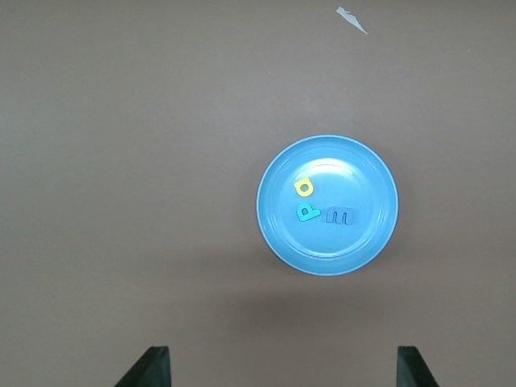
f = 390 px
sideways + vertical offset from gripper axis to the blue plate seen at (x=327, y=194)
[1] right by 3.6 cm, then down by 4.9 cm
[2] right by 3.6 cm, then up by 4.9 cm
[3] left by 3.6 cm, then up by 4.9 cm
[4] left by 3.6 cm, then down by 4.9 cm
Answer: 2
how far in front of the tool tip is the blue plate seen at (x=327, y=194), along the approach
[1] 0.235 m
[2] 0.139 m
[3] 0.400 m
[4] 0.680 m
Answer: 3
